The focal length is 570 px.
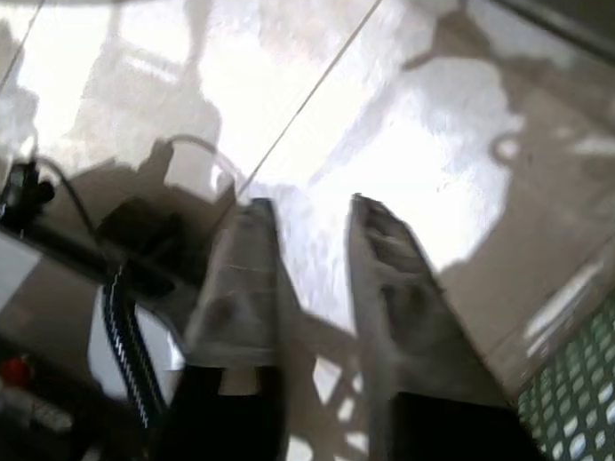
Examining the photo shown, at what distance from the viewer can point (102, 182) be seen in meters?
0.71

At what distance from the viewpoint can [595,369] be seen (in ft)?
1.62

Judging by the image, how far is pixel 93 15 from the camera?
2.167 feet

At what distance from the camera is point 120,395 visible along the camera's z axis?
470mm

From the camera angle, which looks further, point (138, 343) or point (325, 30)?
point (325, 30)

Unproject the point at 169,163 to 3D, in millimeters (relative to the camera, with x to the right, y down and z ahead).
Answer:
(-166, -80, 683)

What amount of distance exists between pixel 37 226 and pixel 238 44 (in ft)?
0.96

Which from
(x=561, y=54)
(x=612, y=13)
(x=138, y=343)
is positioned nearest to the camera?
(x=612, y=13)

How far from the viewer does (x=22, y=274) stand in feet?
1.53

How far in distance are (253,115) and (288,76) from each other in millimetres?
57

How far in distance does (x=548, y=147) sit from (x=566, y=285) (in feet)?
0.47

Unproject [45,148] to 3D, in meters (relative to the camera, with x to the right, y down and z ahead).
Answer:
(-0.334, -0.104, 0.714)

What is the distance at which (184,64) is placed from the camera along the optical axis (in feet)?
2.14

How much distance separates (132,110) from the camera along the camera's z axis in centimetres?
67.7

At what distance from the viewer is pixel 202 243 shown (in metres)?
0.70

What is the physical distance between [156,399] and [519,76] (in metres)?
0.45

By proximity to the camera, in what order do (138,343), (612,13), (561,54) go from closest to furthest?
(612,13)
(138,343)
(561,54)

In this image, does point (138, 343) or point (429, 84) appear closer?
point (138, 343)

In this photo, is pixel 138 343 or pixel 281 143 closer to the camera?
pixel 138 343

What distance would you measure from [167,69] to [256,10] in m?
0.12

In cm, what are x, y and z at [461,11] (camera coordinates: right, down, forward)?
(14.9, -21.5, 57.8)

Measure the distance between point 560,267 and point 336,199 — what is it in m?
0.24

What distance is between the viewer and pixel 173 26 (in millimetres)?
644
